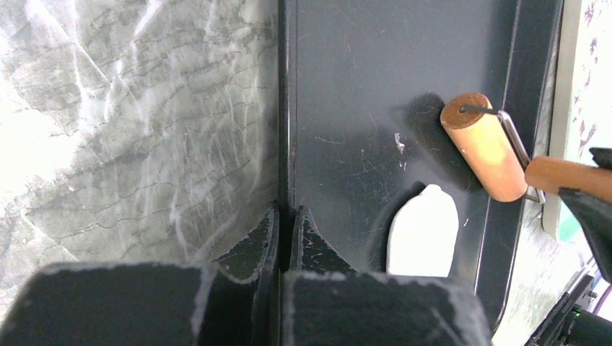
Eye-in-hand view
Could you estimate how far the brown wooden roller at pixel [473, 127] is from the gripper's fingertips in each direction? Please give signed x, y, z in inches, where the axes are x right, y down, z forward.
(4.4, -1.8, 1.7)

